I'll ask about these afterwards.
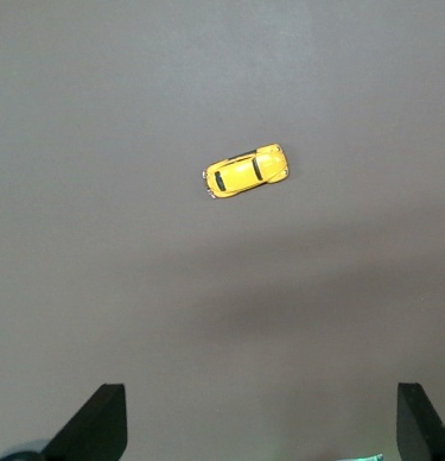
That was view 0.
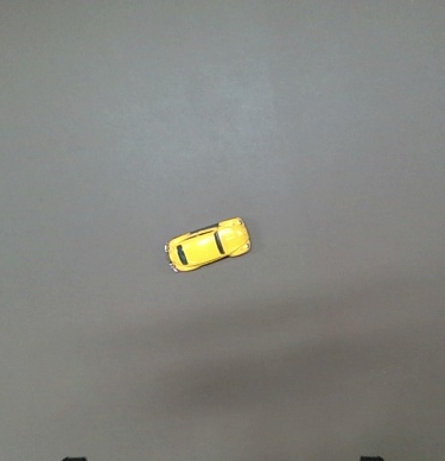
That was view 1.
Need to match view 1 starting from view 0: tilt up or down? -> Up
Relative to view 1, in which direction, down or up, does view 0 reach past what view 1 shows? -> Down
